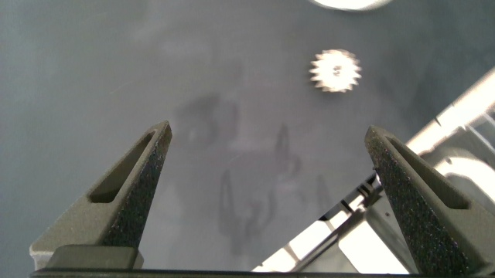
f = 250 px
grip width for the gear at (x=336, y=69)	0.05 m
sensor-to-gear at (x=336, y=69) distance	0.26 m
